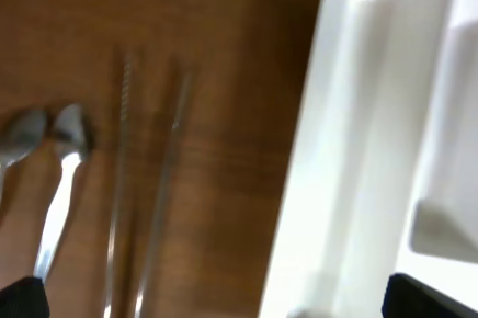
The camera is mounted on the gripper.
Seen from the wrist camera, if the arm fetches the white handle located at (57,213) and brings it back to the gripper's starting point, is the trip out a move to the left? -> Yes
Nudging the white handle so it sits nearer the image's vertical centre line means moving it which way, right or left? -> Right
